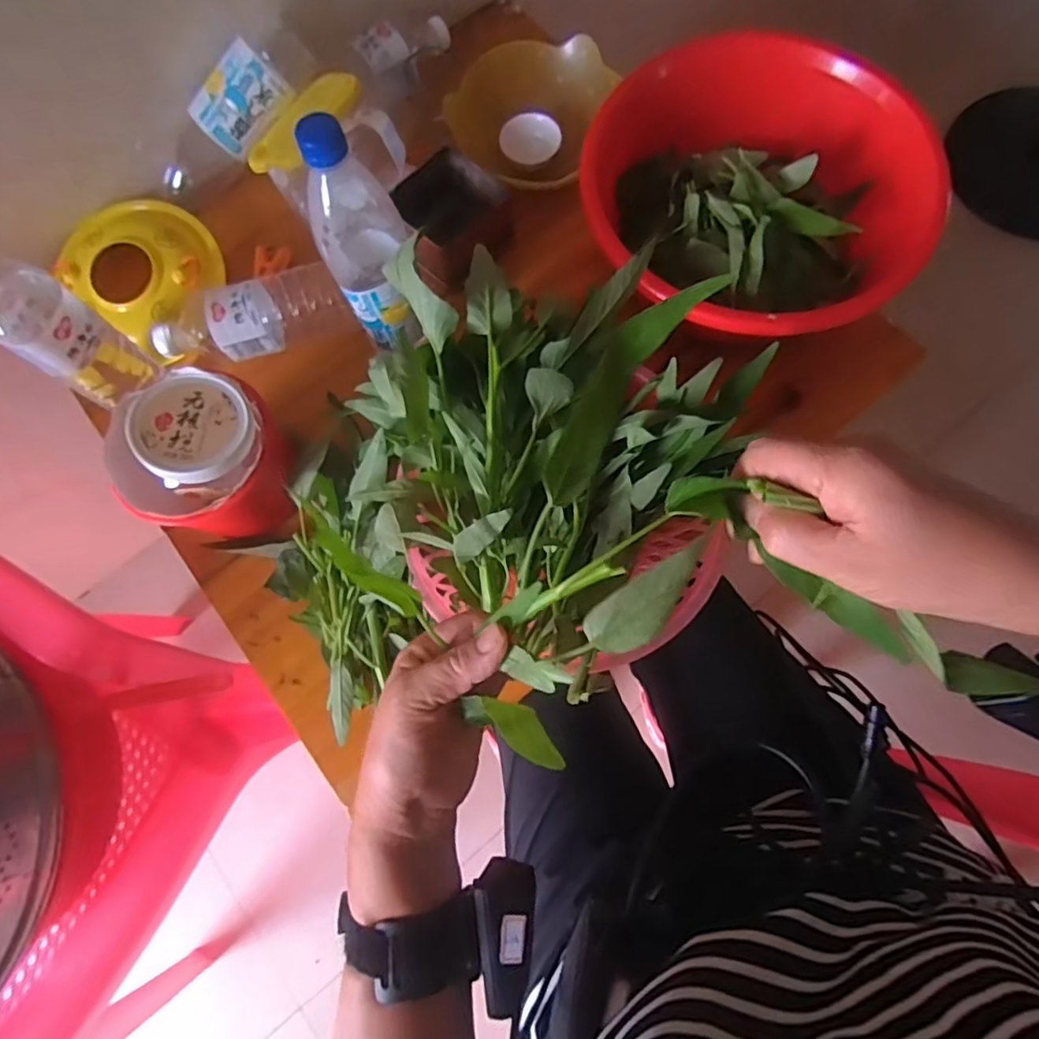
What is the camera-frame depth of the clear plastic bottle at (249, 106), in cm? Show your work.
Edge pixels: (293, 33), (165, 194)
True size across the line of sight: about 20.5 cm
Size in pixels = sqrt((293 - 165)^2 + (194 - 33)^2) = 206 px
Focal length: about 590 px
Distance from the camera = focal length * true size / size in pixels = 590 * 20.5 / 206 = 58.7 cm
